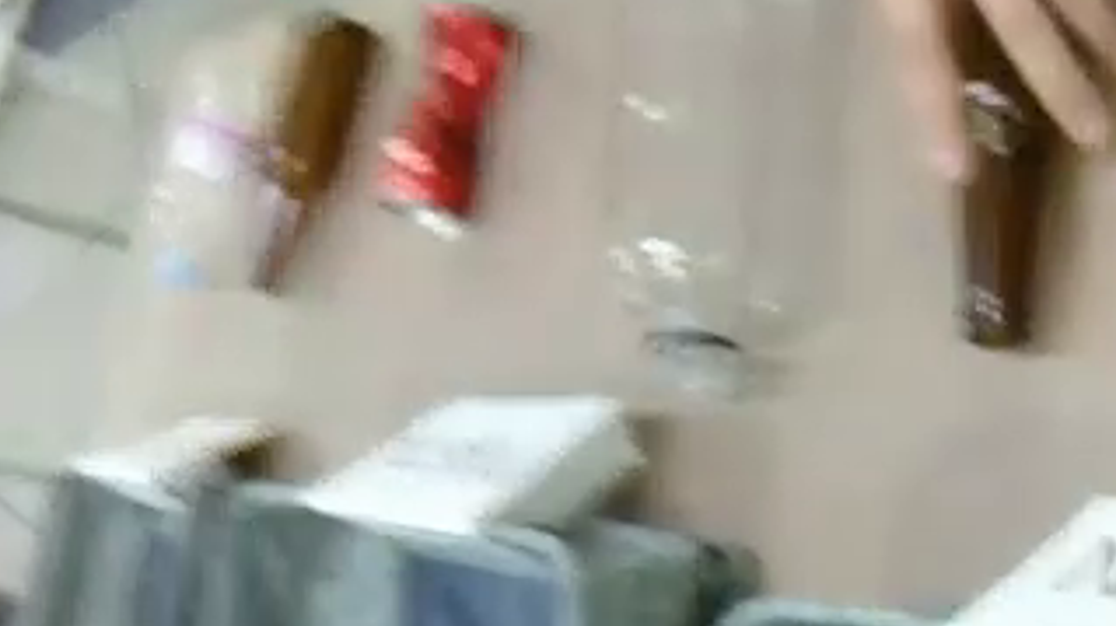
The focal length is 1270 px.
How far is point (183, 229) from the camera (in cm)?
92.6
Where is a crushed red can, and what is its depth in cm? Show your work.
Pixel: (428, 180)
Edges: (417, 221), (473, 8)
Span in pixels = sqrt((473 - 417)**2 + (221 - 8)**2) = 220 px
Real span ~ 12.9 cm
Depth = focal length * real span / span in pixels = 1270 * 12.9 / 220 = 74.5 cm
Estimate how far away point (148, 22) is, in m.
3.603
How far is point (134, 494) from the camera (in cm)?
84.1
